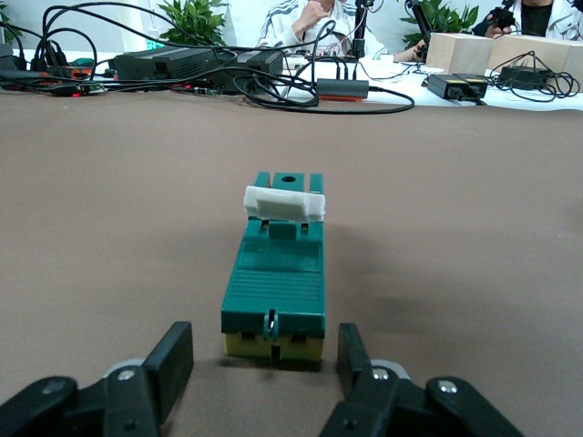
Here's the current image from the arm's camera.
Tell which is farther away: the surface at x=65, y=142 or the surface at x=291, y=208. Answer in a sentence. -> It's the surface at x=65, y=142.
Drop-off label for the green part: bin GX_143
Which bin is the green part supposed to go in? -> The green part goes in bin GX_143.
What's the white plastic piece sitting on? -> It's on the far end of the green plastic part.
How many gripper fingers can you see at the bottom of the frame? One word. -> Two
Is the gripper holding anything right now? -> No, it's empty.
